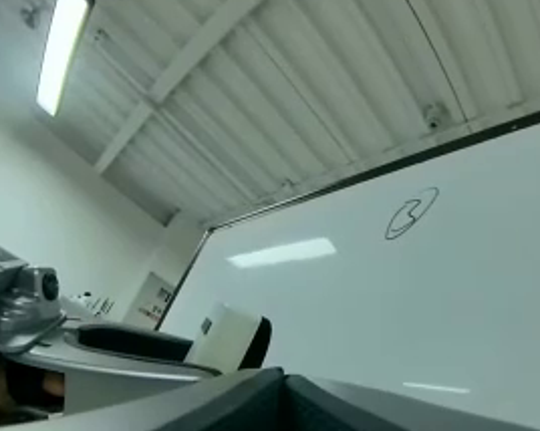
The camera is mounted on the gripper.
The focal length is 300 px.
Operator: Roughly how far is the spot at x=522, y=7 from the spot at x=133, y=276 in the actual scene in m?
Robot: 3.19 m
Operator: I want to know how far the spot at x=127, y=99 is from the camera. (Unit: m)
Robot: 2.07 m
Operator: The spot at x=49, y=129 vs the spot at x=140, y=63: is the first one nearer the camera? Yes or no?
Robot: no
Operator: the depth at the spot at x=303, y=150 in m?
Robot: 1.90 m
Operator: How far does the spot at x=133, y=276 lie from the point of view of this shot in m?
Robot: 2.65 m
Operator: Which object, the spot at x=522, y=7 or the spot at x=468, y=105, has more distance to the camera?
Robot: the spot at x=468, y=105
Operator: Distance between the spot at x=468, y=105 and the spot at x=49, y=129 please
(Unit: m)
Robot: 3.22 m
